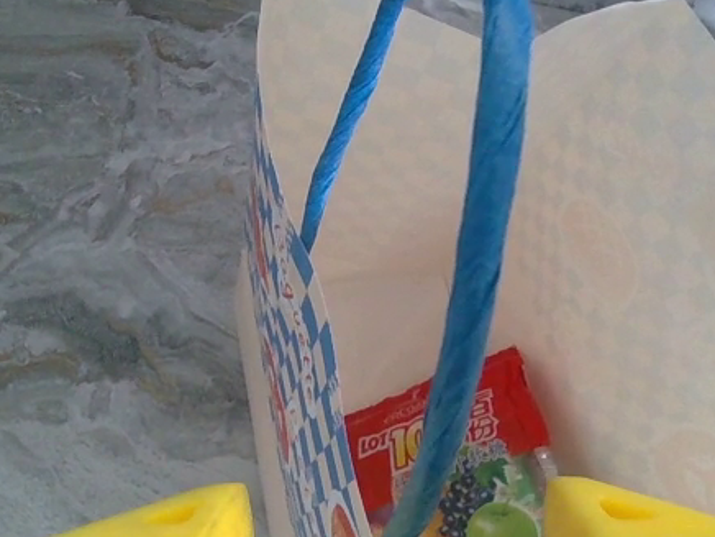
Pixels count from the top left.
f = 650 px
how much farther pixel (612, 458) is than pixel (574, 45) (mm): 100
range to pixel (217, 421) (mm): 402
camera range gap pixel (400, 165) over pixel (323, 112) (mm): 62
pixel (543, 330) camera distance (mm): 364
